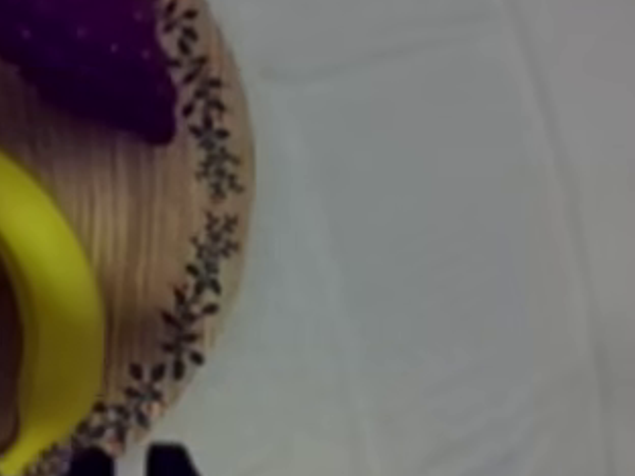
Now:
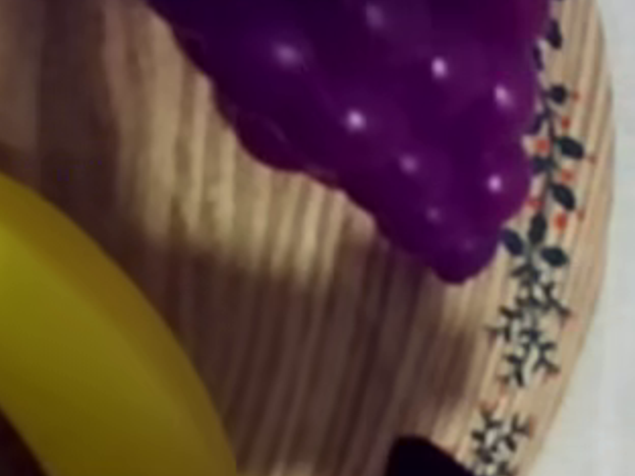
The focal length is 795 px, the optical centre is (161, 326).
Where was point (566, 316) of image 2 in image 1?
[238, 162]
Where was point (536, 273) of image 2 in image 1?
[212, 143]
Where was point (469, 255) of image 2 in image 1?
[160, 127]
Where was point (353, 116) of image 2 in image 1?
[84, 70]
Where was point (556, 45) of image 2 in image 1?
[194, 39]
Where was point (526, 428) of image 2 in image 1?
[234, 220]
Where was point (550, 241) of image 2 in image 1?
[216, 127]
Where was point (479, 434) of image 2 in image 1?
[208, 226]
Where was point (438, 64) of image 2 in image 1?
[113, 45]
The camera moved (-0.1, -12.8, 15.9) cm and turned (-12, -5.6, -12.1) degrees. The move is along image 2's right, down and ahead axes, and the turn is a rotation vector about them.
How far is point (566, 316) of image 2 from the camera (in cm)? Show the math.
In image 1: (238, 162)
Lens distortion: too large to triangulate
Depth by eye: about 15.8 cm
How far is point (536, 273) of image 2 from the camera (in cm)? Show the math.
In image 1: (212, 143)
Lens distortion: too large to triangulate
Depth by eye: about 15.5 cm
